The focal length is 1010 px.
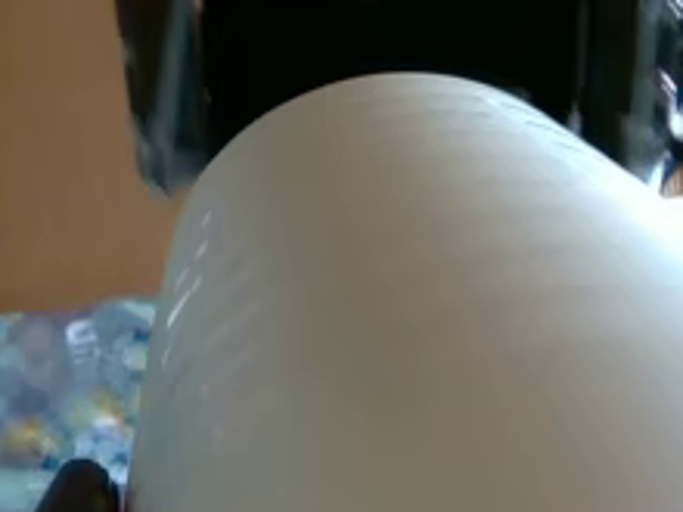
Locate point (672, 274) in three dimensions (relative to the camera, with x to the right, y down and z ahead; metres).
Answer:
(0.023, 0.001, 0.080)

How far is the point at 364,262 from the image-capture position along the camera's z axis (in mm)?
87

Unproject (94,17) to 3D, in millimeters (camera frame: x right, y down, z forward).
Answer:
(-241, -234, 953)

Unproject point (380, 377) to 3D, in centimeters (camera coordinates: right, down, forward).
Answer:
(0.2, 0.8, 7.1)

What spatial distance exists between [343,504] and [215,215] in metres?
0.057

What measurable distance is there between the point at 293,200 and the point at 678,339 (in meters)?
0.043

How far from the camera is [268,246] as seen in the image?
0.317 feet

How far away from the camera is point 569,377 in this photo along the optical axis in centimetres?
6.6

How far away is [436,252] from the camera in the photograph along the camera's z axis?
0.279 ft

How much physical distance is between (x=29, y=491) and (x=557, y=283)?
116.0 cm

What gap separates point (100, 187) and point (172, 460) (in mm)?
968

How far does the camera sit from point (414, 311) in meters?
0.077

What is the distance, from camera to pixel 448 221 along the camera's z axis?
0.090 meters

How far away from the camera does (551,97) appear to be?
28.6 cm

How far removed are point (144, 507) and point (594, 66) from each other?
0.190m

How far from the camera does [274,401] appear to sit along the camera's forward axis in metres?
0.074

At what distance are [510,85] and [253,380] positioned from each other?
8.66 inches

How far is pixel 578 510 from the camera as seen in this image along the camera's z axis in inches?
2.20
